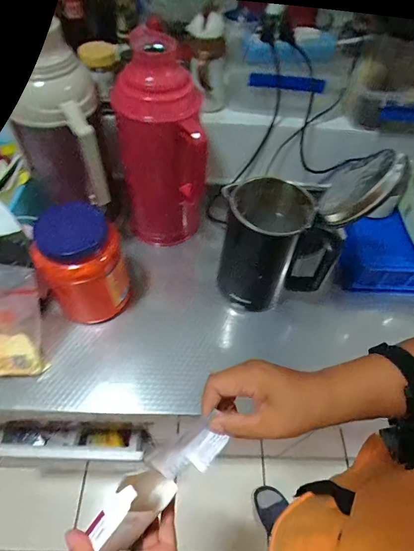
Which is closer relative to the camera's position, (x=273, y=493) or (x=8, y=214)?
(x=8, y=214)

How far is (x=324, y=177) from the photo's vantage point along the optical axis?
31.07 inches

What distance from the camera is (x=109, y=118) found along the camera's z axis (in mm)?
587

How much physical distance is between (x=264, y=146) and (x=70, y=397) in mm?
688

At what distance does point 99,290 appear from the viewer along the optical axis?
0.602m

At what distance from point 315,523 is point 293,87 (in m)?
0.701

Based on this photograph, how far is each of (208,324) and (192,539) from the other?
0.749m

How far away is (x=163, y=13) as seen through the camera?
2.550ft

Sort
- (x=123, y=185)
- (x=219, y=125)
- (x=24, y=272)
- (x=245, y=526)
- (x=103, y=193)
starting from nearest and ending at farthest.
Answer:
(x=24, y=272) < (x=103, y=193) < (x=123, y=185) < (x=219, y=125) < (x=245, y=526)

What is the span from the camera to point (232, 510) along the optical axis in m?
1.069

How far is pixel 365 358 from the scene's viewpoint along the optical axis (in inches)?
14.21

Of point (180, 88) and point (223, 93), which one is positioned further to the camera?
point (223, 93)

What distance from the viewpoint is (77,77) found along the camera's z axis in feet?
1.792

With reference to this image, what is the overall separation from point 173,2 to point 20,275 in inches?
25.75

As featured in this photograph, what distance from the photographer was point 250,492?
3.578 feet

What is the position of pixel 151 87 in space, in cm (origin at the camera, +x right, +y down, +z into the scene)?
(-8.6, -29.4, 53.8)

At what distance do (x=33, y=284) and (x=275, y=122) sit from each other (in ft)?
1.885

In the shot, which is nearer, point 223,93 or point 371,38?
point 371,38

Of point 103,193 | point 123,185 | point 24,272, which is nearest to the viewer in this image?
point 24,272

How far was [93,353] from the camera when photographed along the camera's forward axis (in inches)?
26.65

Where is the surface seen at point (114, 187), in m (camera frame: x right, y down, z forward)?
(-0.183, -0.175, 0.685)

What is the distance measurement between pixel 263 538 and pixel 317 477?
0.242m

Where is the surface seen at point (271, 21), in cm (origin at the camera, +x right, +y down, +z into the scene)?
(15.1, -59.3, 80.2)
